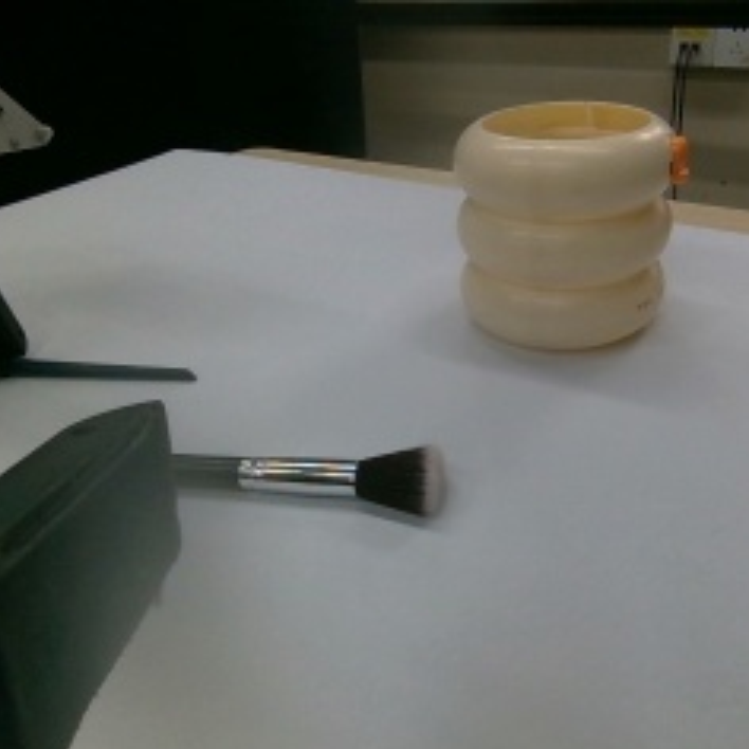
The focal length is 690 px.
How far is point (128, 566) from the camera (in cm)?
7.7
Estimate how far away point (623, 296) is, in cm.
31.8
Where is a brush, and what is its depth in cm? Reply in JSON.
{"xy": [395, 480], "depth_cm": 24.3}
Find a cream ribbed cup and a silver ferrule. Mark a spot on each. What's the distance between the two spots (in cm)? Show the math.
Cream ribbed cup: pixel (560, 163), depth ≈ 28.1 cm
Silver ferrule: pixel (268, 474), depth ≈ 25.5 cm
Offset in the image plane ≈ 16.7 cm
Depth offset = 28.1 - 25.5 = 2.6 cm
Straight-line distance = sqrt(offset in the image plane^2 + depth offset^2) = sqrt(16.7^2 + 2.6^2) = 16.9 cm
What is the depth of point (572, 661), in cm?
19.2
